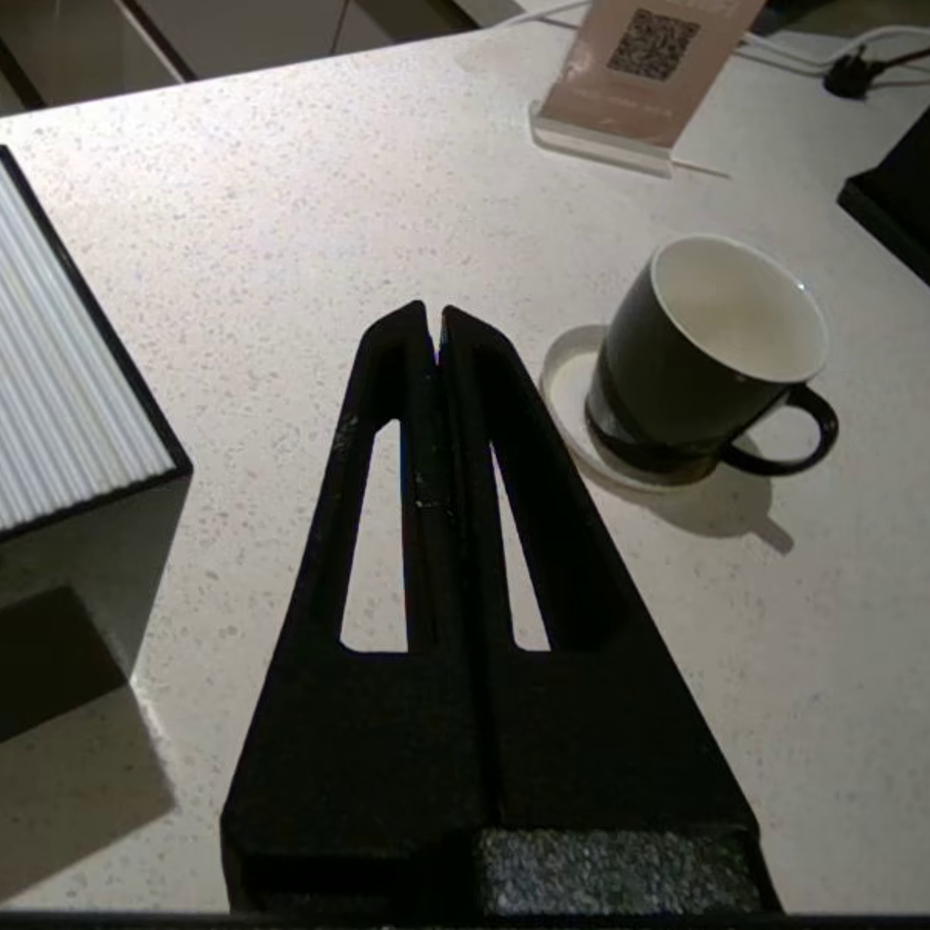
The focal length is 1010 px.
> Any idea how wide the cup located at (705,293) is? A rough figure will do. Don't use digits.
Four inches
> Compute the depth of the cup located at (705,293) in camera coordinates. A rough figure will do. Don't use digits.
Nineteen inches
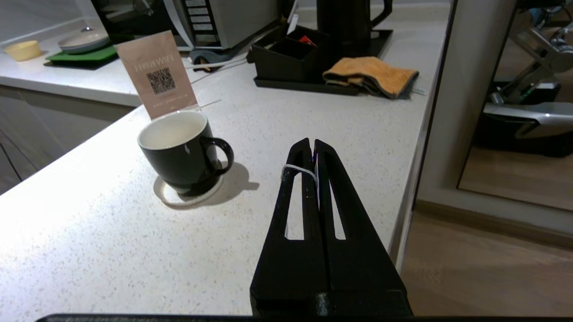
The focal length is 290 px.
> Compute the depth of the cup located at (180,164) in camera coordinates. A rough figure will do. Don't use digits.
Fourteen inches
